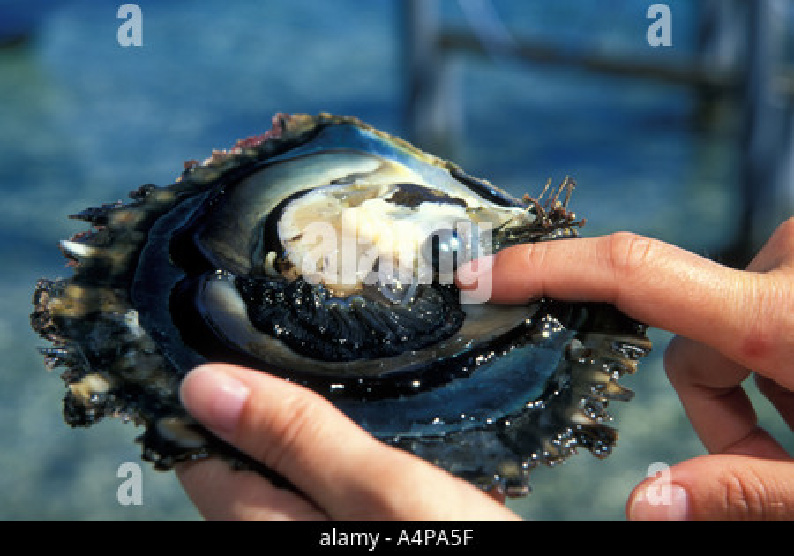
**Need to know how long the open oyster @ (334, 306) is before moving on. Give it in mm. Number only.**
145

